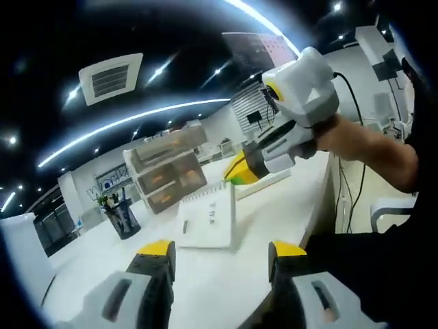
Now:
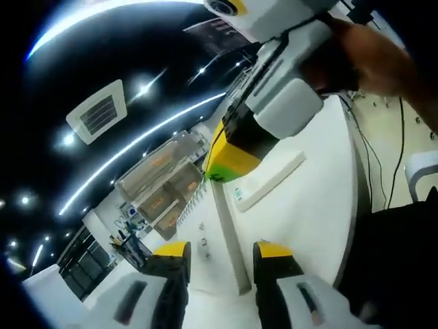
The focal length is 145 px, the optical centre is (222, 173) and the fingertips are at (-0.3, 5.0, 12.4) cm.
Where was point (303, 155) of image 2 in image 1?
[289, 172]
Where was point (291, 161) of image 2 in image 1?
[280, 174]
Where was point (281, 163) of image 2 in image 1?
[272, 175]
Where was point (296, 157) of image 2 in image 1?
[284, 172]
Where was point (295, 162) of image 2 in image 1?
[283, 175]
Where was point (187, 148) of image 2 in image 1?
[193, 141]
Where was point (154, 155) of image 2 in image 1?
[164, 137]
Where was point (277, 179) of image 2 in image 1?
[267, 183]
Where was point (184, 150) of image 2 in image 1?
[191, 142]
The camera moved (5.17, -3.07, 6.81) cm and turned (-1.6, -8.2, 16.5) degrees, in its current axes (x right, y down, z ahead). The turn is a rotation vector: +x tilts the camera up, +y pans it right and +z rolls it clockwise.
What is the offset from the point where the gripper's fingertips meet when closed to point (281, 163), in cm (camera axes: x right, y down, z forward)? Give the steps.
Same point in image 1: (272, 175)
Lens distortion: too large to triangulate
Depth by eye ≈ 23.3 cm
Right of the camera ≈ 10.2 cm
Down from the camera ≈ -1.7 cm
Offset = (right, down, depth) − fingertips = (10.2, -1.7, 23.3) − (-0.3, 5.0, 12.4) = (10.5, -6.7, 10.9) cm
Between the fingers? no
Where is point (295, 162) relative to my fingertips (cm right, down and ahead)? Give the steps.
Same point in image 1: (283, 175)
Lens distortion: small
Without the rotation = (283, 175) rotated by (1.6, 8.2, -16.5) degrees = (306, 149)
Shift in y = 149 − 162 = -13 px
Pixels from centre = 149 − 173 = -24 px
Depth = (focal length × move down − pixels from centre × move ahead) / shift = (145 × (-3.07) − (-24) × 6.81) / (-13) = (-445.15 − (-163.44)) / (-13) = -281.71 / (-13) = 21.7 cm
Right of the camera ≈ 12.2 cm
Down from the camera ≈ -1.9 cm
Offset = (right, down, depth) − fingertips = (12.2, -1.9, 21.7) − (-0.3, 5.0, 12.4) = (12.5, -6.9, 9.3) cm
Between the fingers? no
